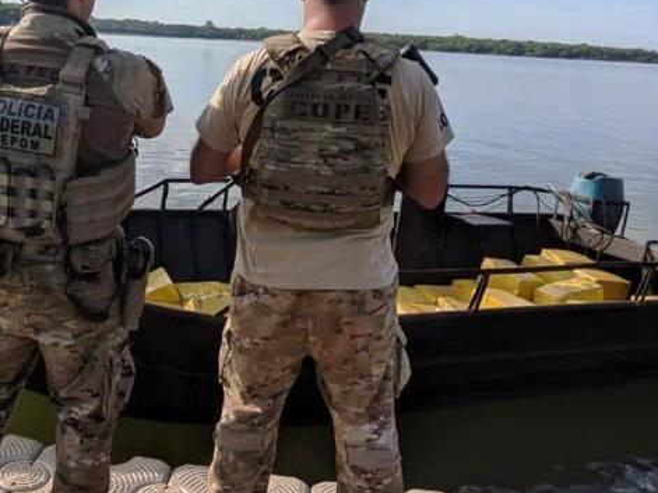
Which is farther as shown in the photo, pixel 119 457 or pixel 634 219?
pixel 634 219

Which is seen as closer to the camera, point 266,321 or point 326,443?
point 266,321

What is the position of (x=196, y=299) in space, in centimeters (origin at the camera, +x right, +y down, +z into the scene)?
(-103, 41, 635)

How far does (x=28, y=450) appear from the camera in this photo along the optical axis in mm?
3955

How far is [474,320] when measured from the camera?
6511 millimetres

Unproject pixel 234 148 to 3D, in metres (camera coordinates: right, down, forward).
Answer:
(-0.32, -0.33, 2.77)

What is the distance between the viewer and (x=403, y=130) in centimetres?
267

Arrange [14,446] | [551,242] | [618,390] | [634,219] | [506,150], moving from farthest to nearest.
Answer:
[506,150]
[634,219]
[551,242]
[618,390]
[14,446]

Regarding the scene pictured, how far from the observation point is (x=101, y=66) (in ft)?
7.81

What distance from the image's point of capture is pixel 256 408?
2.79 metres

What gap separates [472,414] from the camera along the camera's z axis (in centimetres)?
719

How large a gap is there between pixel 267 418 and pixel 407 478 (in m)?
3.65

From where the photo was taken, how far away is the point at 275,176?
263 cm

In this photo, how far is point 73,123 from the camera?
7.71 feet

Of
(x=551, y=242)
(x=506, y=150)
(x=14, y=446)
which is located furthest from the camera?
(x=506, y=150)

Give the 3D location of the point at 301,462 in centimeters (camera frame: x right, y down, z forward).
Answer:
(-21, 155, 599)

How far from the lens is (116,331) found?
2.64m

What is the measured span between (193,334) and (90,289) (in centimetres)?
291

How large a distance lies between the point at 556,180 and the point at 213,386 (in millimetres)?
16372

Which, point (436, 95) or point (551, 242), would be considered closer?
point (436, 95)

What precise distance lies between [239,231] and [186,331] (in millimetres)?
2662

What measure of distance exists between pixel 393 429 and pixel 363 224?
70 cm

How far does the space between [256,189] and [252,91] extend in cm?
32
